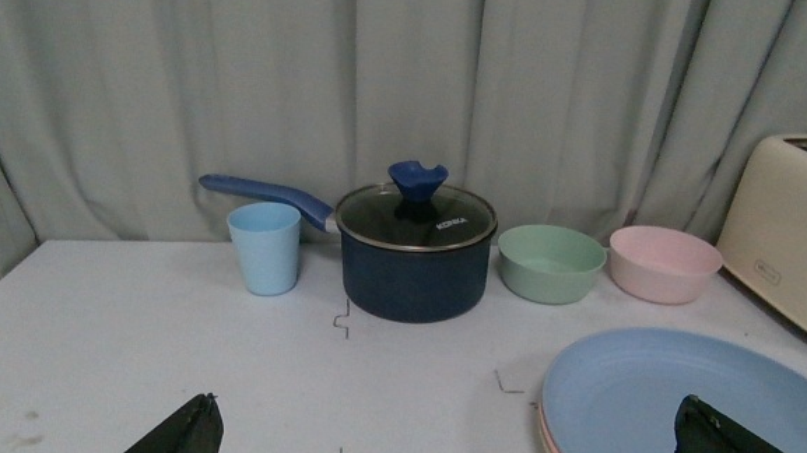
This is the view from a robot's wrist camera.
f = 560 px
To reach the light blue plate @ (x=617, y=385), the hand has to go right.
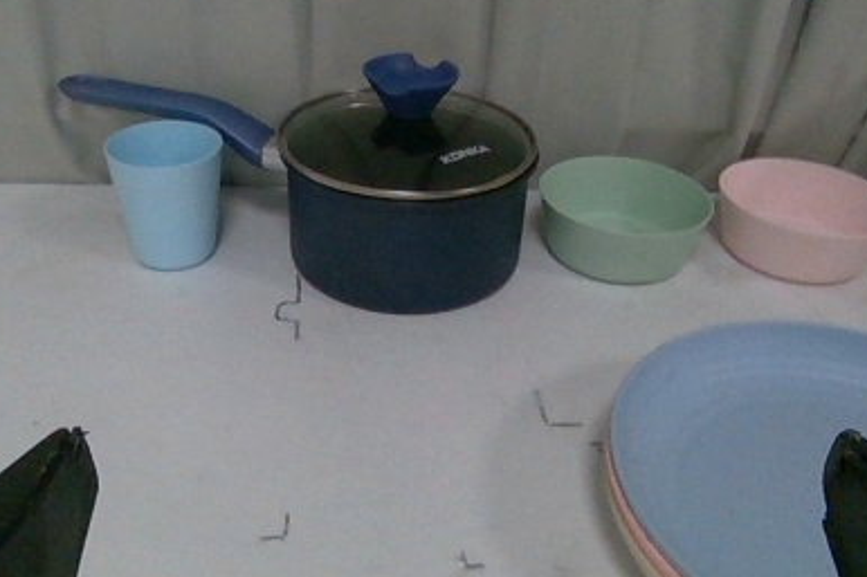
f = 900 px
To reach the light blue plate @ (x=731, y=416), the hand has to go right.
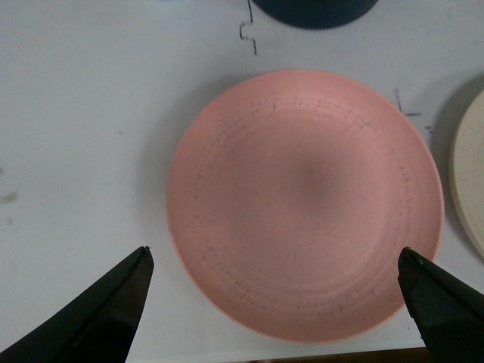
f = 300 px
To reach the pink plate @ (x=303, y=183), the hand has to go right.
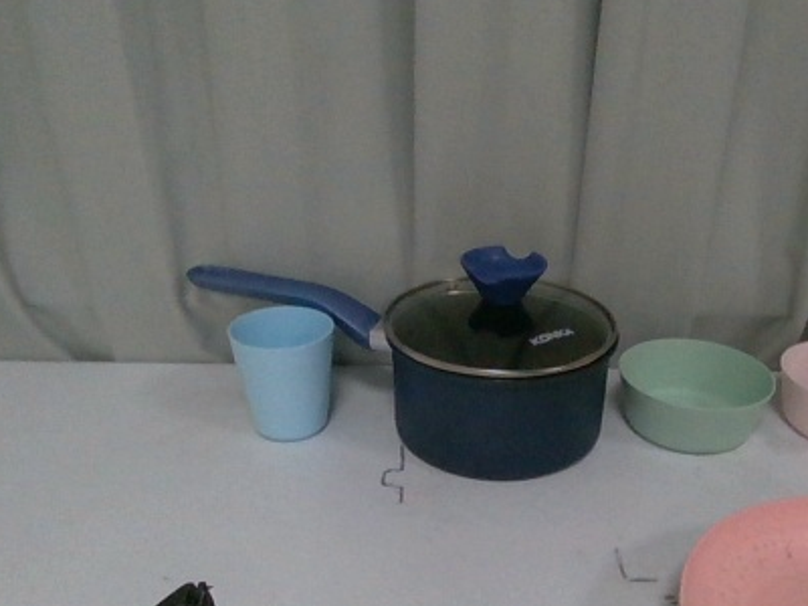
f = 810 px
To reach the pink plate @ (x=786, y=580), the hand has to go right.
